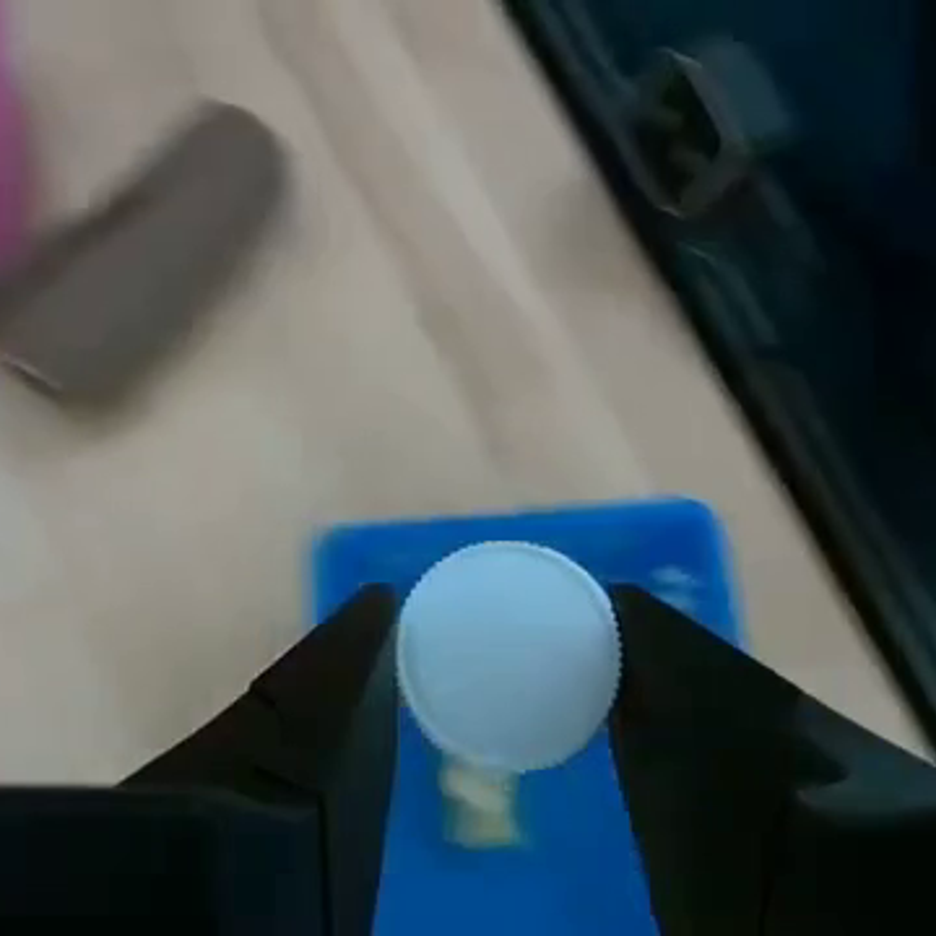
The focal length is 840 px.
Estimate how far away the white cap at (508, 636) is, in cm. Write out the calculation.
Physical size ≈ 2.5 cm
Edges: (508, 544), (508, 770)
Size in the image = 770 - 544 = 226 px
Depth = focal length · physical size / size in the image = 840 · 2.5 / 226 = 9.3 cm
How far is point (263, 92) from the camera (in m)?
0.32
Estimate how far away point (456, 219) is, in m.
0.32
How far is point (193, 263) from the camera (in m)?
0.27
